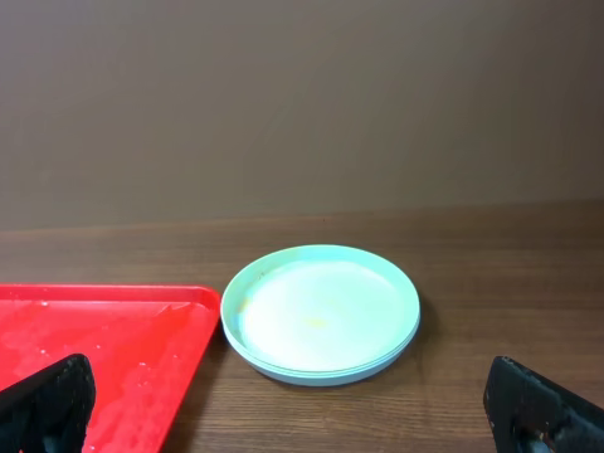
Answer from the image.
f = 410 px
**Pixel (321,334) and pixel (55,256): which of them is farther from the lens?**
Pixel (55,256).

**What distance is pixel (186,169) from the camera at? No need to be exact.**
0.61 m.

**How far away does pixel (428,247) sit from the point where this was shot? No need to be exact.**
0.51 m.

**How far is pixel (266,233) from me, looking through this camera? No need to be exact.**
0.58 m.

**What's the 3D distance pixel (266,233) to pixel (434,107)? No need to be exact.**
0.29 m.

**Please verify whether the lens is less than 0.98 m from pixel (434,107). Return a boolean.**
True

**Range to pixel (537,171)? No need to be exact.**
0.58 m.

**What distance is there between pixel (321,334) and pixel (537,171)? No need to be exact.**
0.42 m.

